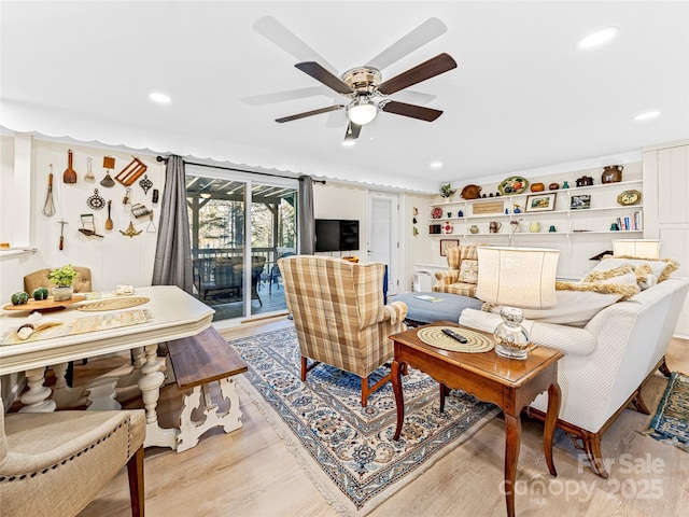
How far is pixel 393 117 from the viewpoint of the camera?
2.91 meters

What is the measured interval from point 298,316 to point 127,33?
6.85ft

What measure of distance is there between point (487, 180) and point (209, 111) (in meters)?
4.92

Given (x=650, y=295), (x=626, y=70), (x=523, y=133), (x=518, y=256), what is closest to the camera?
(x=518, y=256)

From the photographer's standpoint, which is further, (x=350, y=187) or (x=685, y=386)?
(x=350, y=187)

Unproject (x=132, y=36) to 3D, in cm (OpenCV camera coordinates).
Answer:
(-123, -129, 169)

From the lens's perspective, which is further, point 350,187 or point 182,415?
point 350,187

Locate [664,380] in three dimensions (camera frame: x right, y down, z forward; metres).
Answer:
(2.75, 1.05, 2.50)

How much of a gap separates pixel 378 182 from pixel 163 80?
3.56 m

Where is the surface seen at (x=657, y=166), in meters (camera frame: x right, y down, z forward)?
(3.91, -1.15, 3.64)

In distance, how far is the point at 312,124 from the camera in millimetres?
3037

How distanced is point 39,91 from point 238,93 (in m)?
1.58

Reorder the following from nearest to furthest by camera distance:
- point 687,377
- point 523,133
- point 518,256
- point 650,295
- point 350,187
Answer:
point 518,256 → point 650,295 → point 687,377 → point 523,133 → point 350,187

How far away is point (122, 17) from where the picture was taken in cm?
155

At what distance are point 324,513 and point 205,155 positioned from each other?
3551 mm

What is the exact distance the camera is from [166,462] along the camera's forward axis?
1.62 m

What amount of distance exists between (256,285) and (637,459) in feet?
13.7

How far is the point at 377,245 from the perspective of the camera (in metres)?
5.87

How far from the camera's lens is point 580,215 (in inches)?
178

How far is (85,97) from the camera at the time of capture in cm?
245

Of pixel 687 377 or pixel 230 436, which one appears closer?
pixel 230 436

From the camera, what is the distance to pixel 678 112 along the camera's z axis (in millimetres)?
2746

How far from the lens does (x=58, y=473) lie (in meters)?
0.89
